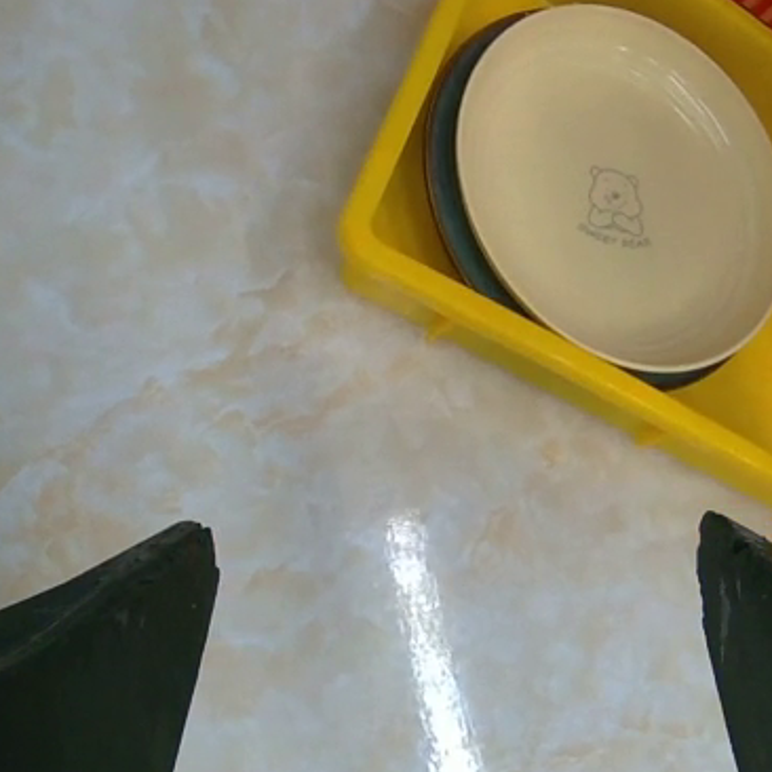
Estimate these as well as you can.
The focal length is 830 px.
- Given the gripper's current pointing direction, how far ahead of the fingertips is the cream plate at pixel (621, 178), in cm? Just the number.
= 31.2
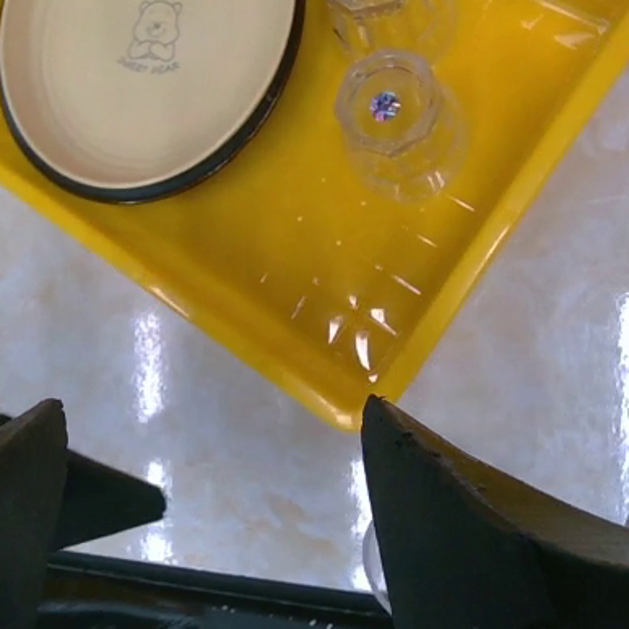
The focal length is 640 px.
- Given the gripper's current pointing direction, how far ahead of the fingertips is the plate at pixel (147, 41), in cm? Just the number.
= 30.2
